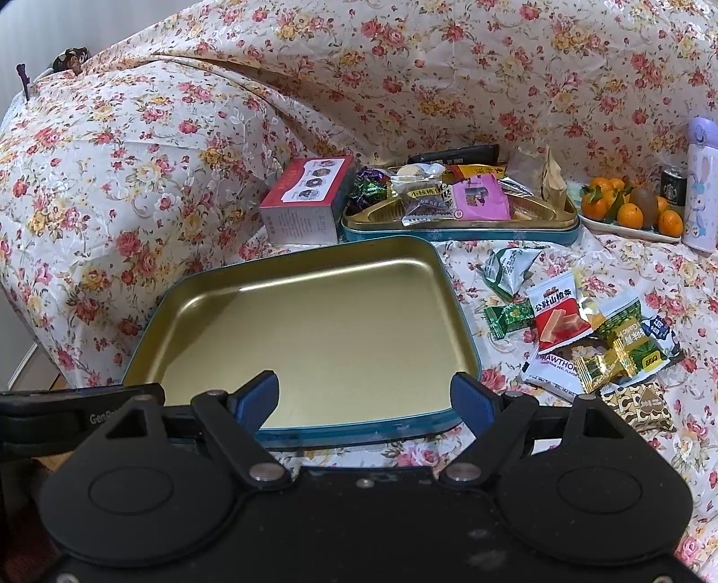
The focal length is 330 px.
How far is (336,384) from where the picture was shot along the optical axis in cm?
26.8

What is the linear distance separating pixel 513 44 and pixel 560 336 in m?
0.373

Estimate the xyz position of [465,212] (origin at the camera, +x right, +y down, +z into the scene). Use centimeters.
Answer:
(11.4, -9.7, 37.3)

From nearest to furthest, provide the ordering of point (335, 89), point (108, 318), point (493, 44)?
point (108, 318), point (493, 44), point (335, 89)

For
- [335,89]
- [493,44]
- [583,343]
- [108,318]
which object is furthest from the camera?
[335,89]

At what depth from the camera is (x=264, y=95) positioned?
0.429 meters

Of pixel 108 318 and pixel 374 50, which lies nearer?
pixel 108 318

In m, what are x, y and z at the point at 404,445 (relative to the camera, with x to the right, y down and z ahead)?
(0.025, 0.106, 0.217)

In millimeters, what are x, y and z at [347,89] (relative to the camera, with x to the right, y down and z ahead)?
(-30, -305, 429)

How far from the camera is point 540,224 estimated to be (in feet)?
1.146

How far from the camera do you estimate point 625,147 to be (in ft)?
1.197

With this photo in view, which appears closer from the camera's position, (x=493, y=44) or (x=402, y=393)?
(x=402, y=393)

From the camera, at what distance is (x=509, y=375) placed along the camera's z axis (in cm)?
24.6

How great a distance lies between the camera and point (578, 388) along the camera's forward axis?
0.688 ft

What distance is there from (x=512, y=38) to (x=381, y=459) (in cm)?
49.3

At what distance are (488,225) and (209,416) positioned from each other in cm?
35.6

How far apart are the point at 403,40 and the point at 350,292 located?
34.2 cm

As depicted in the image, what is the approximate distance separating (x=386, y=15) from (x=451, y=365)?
0.435 meters

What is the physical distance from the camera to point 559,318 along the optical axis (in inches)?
9.56

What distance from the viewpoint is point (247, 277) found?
0.373m

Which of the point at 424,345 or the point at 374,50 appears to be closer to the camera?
the point at 424,345

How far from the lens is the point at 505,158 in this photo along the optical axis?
0.476 m

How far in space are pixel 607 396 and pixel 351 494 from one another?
0.243 meters
